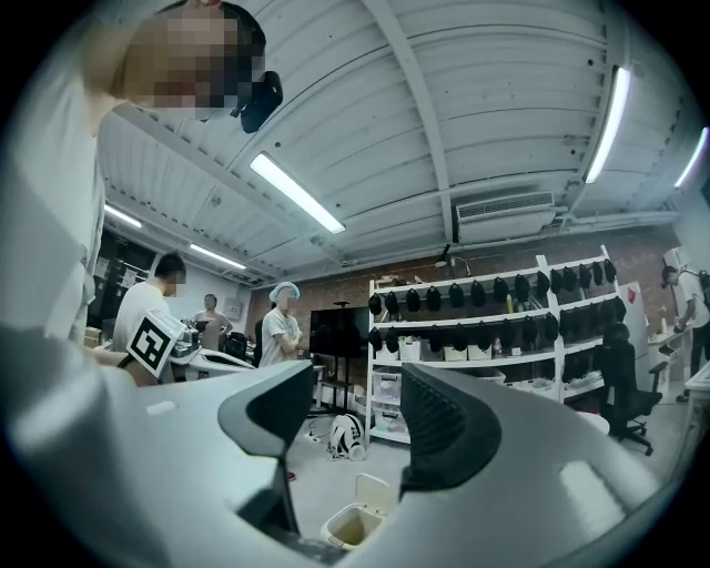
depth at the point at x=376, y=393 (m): 1.69
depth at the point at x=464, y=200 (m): 1.81
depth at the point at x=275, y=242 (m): 3.05
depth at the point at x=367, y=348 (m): 2.14
